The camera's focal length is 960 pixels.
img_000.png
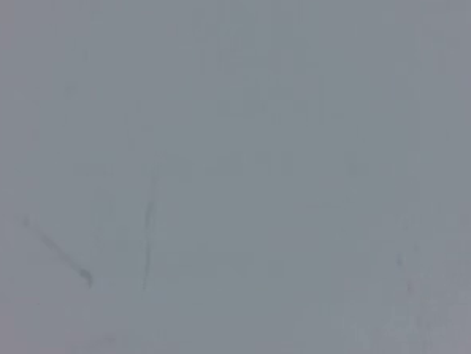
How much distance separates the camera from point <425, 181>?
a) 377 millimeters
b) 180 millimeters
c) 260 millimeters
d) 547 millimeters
d)
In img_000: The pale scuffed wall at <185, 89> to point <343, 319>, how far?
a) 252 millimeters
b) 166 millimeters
b)
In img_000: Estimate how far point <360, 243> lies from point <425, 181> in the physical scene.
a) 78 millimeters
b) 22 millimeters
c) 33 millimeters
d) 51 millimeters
d)
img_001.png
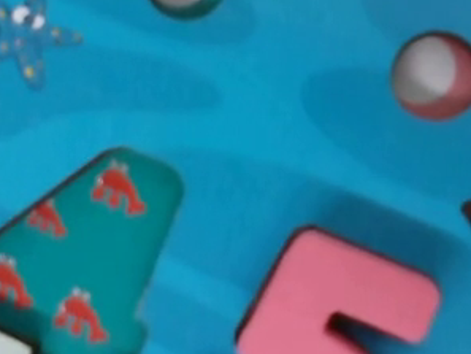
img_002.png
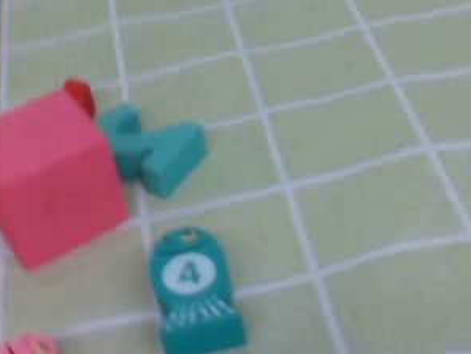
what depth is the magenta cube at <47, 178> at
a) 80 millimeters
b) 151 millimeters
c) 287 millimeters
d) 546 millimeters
c)
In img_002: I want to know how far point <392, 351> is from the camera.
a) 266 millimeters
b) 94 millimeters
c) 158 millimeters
a)
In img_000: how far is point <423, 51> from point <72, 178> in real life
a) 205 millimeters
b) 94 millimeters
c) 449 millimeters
a)
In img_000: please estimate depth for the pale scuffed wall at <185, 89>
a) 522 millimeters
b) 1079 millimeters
a)
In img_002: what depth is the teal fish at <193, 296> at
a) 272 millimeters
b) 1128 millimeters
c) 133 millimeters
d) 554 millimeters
a)
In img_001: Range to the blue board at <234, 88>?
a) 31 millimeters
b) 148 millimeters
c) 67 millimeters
b)
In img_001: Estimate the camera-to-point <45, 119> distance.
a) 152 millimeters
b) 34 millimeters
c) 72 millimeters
a)
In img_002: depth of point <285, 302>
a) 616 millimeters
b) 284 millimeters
b)
